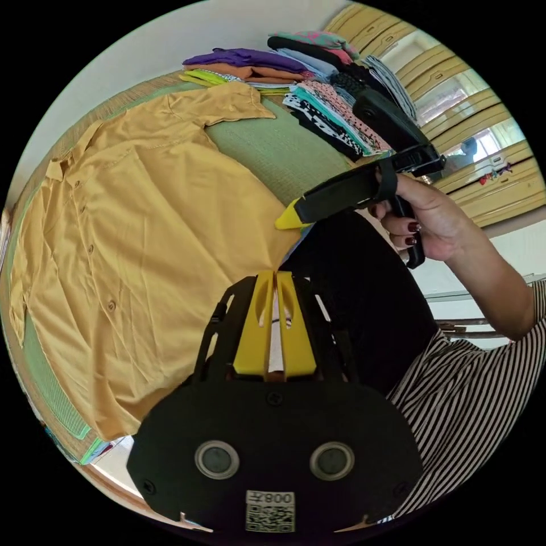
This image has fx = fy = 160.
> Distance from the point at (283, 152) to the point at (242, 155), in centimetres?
10.0cm
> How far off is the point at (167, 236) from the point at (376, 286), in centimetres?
34.1cm
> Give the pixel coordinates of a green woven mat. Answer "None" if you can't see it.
(273, 145)
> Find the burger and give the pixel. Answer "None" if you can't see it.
None
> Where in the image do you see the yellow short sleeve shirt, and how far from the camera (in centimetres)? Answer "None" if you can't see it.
(142, 239), 19.0cm
